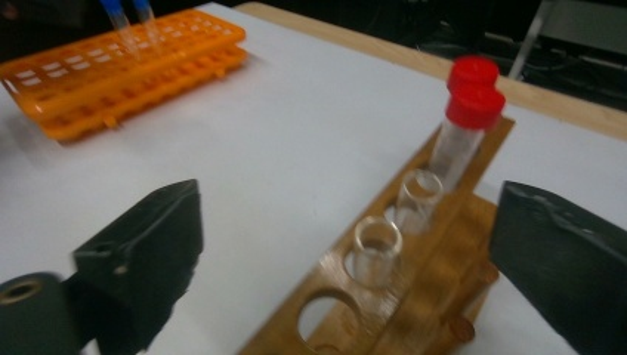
To reach the orange rack located at (x=83, y=85), the wooden peg rack located at (x=410, y=317) would have to move horizontally in the image, toward the left.
In distance from the camera, the red cap located at (x=478, y=102) compared with the wooden peg rack located at (x=410, y=317) is closer.
Toward the orange rack located at (x=83, y=85), the wooden peg rack located at (x=410, y=317) must move in the image in this vertical direction: up.
Toward the red cap located at (x=478, y=102), the wooden peg rack located at (x=410, y=317) must move in the image in this vertical direction: up.
the wooden peg rack located at (x=410, y=317) is the destination; in depth from the camera, the orange rack located at (x=83, y=85) goes closer
Horizontal move in the image needed to bring the orange rack located at (x=83, y=85) to the red cap located at (x=478, y=102): right.
